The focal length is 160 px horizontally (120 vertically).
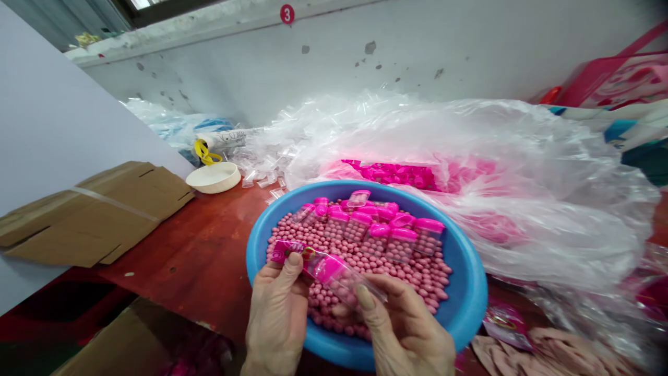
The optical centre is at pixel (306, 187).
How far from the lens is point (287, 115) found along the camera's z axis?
0.646m

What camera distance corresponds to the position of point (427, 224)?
0.272m

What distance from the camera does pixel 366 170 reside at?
43.1 centimetres

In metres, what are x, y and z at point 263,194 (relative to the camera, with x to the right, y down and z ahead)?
(-0.137, 0.031, 0.530)

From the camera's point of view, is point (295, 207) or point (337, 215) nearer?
point (337, 215)

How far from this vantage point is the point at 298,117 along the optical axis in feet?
1.979

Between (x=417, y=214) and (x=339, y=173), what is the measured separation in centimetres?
19.2

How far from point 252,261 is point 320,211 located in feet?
0.500

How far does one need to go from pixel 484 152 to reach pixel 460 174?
65 mm

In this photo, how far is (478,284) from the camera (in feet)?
0.636

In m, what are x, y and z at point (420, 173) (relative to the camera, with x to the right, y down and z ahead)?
(0.300, -0.046, 0.431)

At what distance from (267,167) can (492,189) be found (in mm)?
557

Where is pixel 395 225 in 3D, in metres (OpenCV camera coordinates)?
(0.150, 0.086, 0.276)

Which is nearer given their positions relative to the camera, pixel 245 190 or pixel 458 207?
pixel 458 207

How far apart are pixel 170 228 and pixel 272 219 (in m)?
0.341

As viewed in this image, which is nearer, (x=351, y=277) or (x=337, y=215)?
(x=351, y=277)

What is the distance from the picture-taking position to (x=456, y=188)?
1.046ft

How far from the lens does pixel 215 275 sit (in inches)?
13.11

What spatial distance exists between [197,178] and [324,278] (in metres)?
0.595

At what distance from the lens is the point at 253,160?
0.626 meters

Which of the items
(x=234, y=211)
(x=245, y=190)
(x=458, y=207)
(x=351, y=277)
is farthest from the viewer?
(x=245, y=190)

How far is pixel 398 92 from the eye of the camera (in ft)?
1.939

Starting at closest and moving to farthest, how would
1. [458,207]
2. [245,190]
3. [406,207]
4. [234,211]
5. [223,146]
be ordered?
[458,207] < [406,207] < [234,211] < [245,190] < [223,146]
